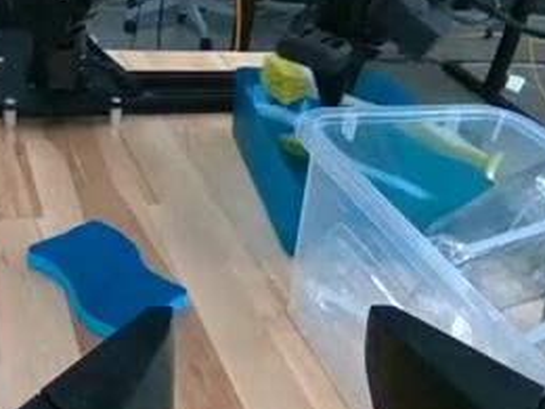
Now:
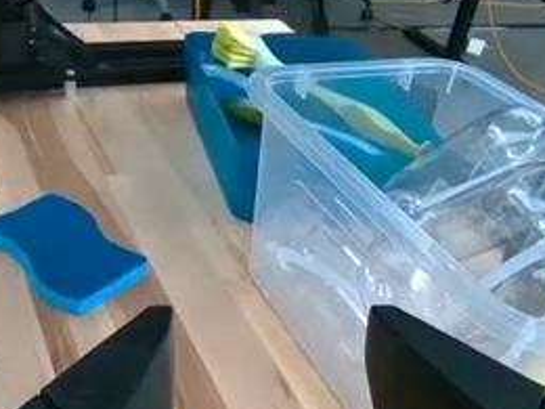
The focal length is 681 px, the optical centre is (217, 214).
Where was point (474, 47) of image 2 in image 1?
[514, 83]
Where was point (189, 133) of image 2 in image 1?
[233, 165]
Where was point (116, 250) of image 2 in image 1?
[156, 280]
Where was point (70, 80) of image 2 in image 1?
[116, 107]
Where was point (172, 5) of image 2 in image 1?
[212, 30]
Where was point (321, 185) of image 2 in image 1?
[364, 227]
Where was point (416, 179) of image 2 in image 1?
[459, 225]
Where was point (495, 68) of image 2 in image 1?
[539, 111]
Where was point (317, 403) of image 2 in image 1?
out of view
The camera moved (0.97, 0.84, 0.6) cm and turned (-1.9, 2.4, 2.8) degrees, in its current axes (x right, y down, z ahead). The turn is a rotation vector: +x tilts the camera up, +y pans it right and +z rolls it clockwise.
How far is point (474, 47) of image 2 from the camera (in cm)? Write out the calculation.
Match in image 1: (514, 83)
Lens distortion: small
Corrected for the turn = (514, 83) rotated by (1.9, -2.4, -2.8) degrees = (475, 48)
Shift in x = 475 − 474 = 1 px, too small to triangulate
Depth by eye ≈ 351.4 cm
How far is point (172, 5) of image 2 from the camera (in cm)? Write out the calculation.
Match in image 1: (212, 30)
Lens distortion: small
Corrected for the turn = (212, 30) rotated by (1.9, -2.4, -2.8) degrees = (174, 6)
Shift in x = 174 − 172 = 2 px, too small to triangulate
Depth by eye ≈ 334.1 cm
